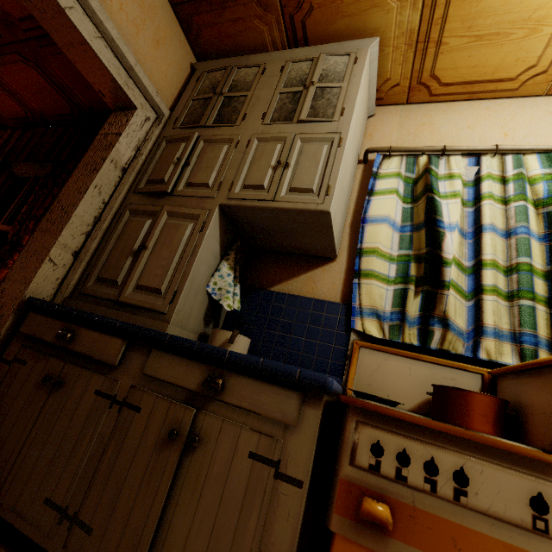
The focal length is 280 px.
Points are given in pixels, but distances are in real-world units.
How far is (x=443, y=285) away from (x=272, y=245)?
99 cm

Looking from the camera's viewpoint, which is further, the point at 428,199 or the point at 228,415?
the point at 428,199

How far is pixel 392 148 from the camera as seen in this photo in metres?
1.83

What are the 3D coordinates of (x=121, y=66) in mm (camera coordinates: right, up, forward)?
(-929, 1254, 1655)

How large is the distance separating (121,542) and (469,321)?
5.37ft

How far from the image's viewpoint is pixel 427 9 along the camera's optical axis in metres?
1.59

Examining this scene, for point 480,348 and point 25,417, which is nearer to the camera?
point 25,417

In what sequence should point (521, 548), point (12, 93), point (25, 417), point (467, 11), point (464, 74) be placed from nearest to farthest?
1. point (521, 548)
2. point (25, 417)
3. point (467, 11)
4. point (464, 74)
5. point (12, 93)

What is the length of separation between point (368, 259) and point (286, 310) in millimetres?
565

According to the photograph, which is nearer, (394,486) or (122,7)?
(394,486)

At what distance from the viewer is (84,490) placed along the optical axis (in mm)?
931

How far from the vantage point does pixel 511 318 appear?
133 cm

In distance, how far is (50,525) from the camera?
907mm

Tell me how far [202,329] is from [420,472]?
3.79 feet

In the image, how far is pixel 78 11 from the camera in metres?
1.41

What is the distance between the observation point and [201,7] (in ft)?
6.19

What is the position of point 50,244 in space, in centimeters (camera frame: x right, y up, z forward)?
(-120, 17, 147)

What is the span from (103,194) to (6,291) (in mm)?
710

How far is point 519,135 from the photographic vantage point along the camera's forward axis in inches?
69.3

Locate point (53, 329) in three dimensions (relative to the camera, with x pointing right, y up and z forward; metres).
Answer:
(-0.98, -0.24, 1.22)

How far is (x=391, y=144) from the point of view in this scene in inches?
78.7

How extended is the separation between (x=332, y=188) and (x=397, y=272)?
2.02 ft

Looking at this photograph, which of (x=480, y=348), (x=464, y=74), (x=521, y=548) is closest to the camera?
(x=521, y=548)
